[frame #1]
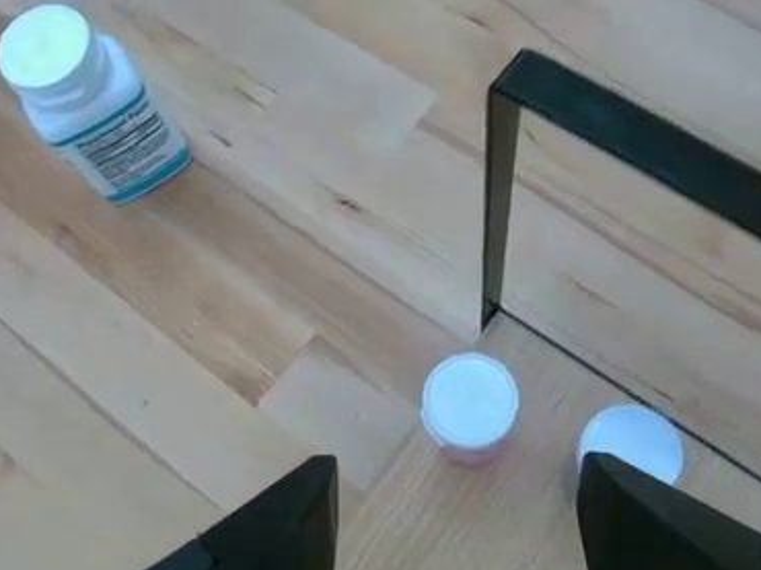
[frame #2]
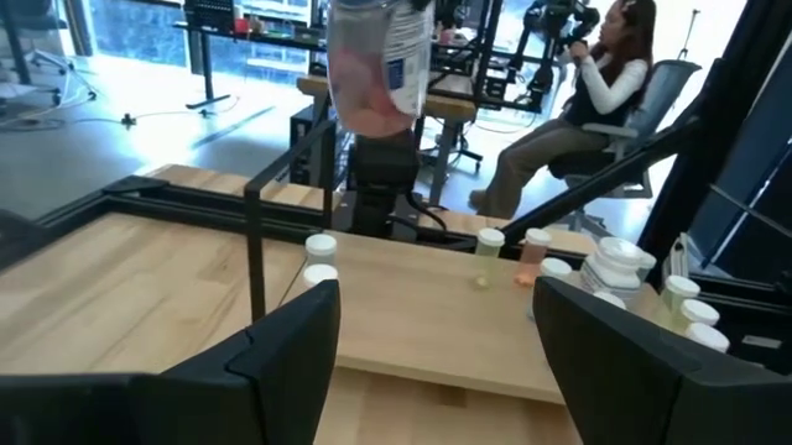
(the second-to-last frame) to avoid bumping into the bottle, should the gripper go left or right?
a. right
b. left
a

